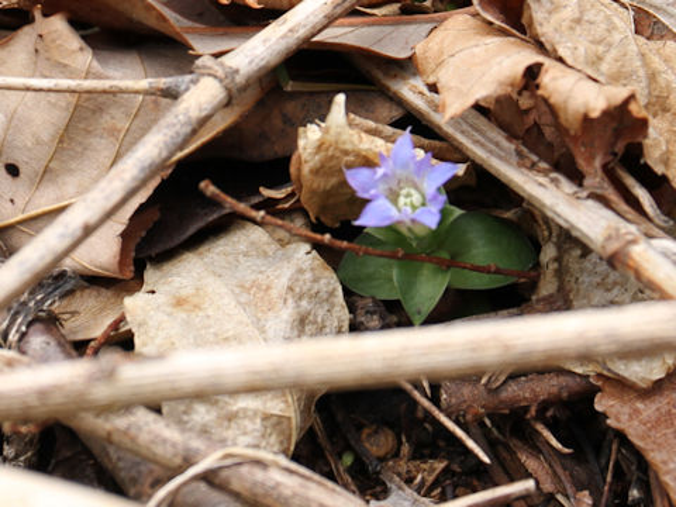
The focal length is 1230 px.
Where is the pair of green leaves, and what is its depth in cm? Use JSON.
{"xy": [430, 276], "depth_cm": 19.8}
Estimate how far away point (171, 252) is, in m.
0.204
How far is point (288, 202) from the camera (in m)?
0.204
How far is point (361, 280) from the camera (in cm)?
20.2
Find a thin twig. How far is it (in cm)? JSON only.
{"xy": [349, 245], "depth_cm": 19.0}
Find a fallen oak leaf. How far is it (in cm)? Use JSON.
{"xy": [555, 83], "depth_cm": 18.1}
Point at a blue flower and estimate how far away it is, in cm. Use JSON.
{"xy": [402, 189], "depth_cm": 19.2}
